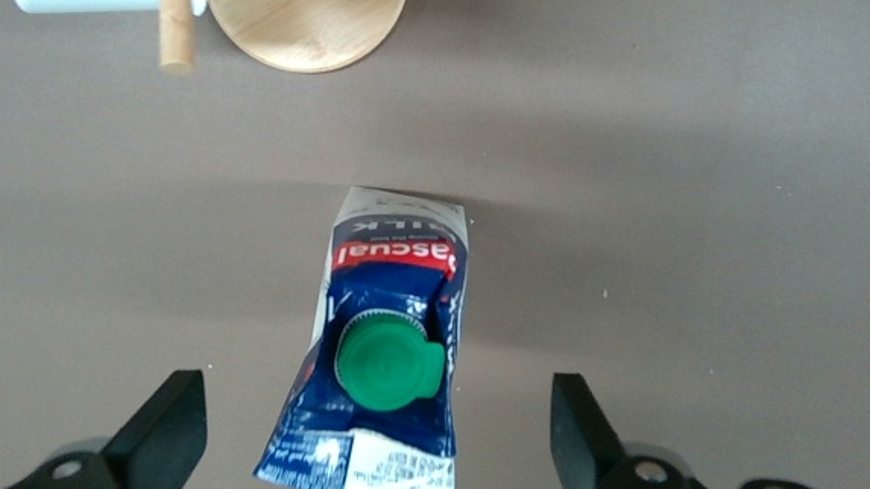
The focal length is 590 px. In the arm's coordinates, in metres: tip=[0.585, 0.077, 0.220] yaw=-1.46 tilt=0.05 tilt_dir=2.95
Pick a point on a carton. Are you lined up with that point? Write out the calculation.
Carton: pixel (387, 255)
Going straight down, the gripper lands at: (384, 362)
Offset right in the picture ≈ 0.000 m
Offset up in the picture ≈ 0.029 m
Picture right, in the arm's axes = (cos(yaw), sin(yaw)) = (cos(-1.46), sin(-1.46)) = (0.111, -0.994)
Picture up, in the arm's axes = (-sin(yaw), cos(yaw)) = (0.994, 0.111)
Move = offset right × picture right + offset up × picture up = 0.000 × (0.111, -0.994) + 0.029 × (0.994, 0.111) = (0.029, 0.003) m
Goal = tip + move = (0.585, 0.077) + (0.029, 0.003) = (0.614, 0.080) m
Length of the move = √(0.029² + 0.003²) = 0.029 m
Lined up (within 0.02 m)? 0.029 ≥ 0.02, so no
